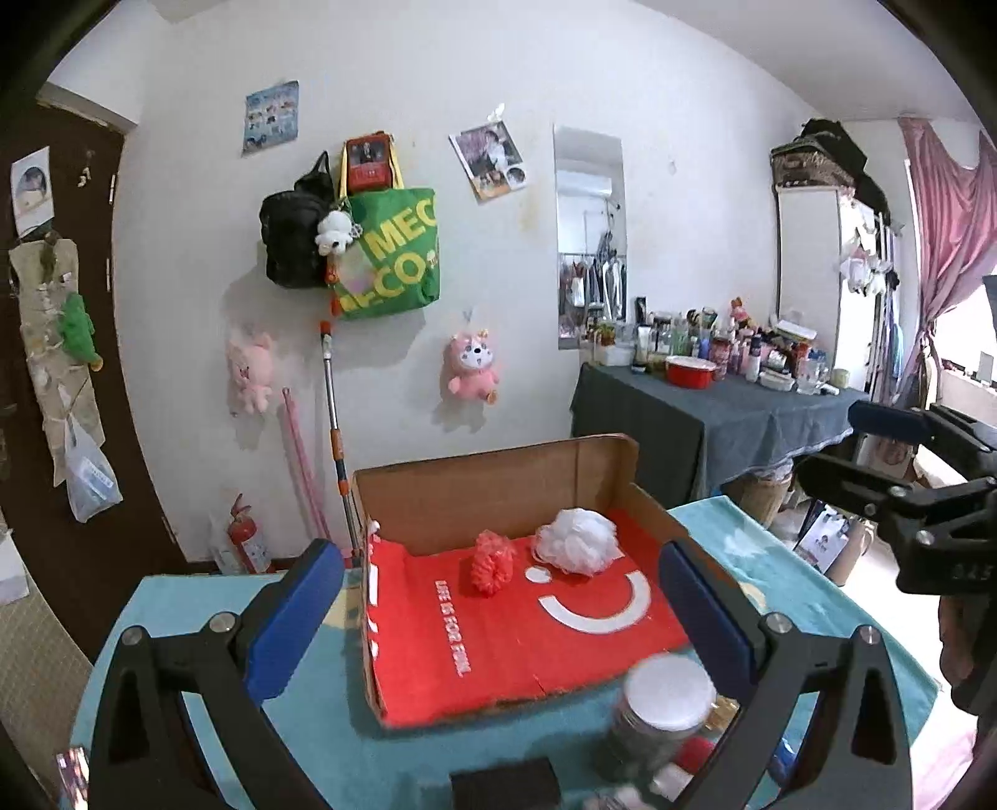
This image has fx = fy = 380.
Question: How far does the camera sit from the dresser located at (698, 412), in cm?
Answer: 89.5 centimeters or so.

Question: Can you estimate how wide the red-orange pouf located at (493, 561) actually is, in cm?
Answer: I'd put it at 5.1 centimeters.

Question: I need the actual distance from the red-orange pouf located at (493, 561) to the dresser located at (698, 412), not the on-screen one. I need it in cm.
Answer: Estimated: 74.1 centimeters.

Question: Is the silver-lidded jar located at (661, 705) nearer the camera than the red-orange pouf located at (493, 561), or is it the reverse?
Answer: The silver-lidded jar is closer.

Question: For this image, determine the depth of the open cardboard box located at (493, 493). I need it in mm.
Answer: 481 millimeters or so.

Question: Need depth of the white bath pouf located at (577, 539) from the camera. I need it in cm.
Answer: About 43.4 centimeters.

